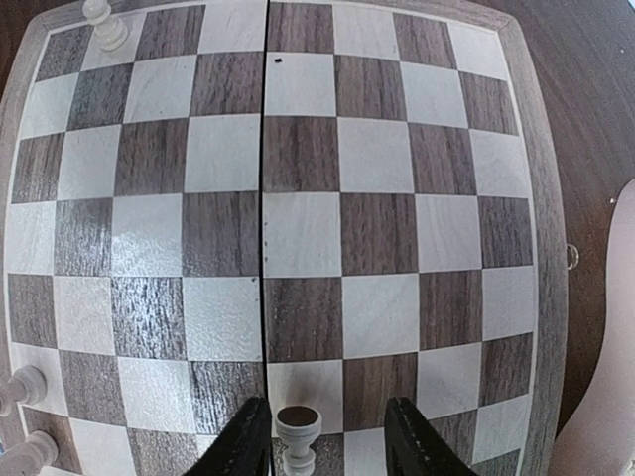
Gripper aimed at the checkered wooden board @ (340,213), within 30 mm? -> no
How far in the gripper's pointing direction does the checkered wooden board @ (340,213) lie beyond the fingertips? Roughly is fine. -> 2 in
